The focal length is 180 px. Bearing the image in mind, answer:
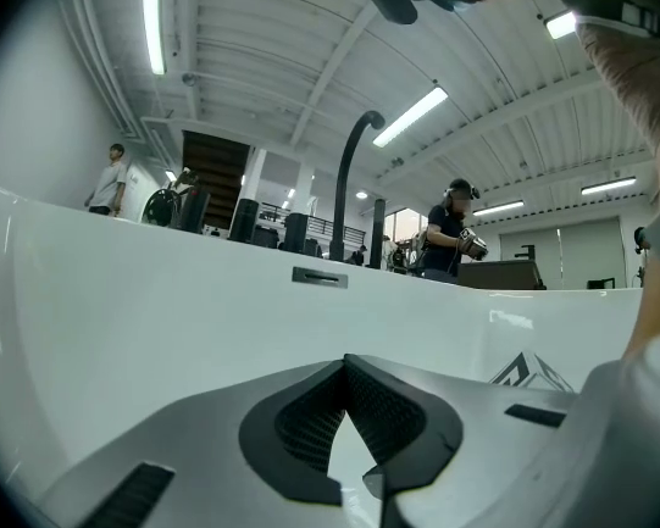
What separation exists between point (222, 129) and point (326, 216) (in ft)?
11.55

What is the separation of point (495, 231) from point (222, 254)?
6.23 m

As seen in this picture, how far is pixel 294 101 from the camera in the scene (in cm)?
184.8

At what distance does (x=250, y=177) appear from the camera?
9.371ft

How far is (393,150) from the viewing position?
2694mm

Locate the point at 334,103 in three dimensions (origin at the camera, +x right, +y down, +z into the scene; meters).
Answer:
(0.018, -2.148, 1.997)

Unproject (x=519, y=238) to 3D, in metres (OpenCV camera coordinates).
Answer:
(5.196, -0.729, 3.575)

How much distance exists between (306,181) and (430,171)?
2.31 meters

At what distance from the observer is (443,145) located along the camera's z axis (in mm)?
2133

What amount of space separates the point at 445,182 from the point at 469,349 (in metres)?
3.82

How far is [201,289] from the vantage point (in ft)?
0.85

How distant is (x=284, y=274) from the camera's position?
315mm

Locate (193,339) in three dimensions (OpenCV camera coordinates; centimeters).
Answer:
(-21.5, 11.6, 24.5)

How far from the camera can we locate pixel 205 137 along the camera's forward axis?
8.397ft

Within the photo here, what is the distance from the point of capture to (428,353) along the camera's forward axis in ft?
1.41

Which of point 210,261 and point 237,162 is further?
point 237,162

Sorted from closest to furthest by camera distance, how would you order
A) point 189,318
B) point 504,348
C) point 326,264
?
point 189,318 → point 326,264 → point 504,348

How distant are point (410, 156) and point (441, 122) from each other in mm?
862

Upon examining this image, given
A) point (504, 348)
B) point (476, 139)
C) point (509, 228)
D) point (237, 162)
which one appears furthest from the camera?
point (509, 228)

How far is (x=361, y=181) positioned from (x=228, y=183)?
266.1cm

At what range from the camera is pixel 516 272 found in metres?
0.70

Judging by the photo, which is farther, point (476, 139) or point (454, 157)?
point (454, 157)

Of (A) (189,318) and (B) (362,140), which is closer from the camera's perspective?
(A) (189,318)
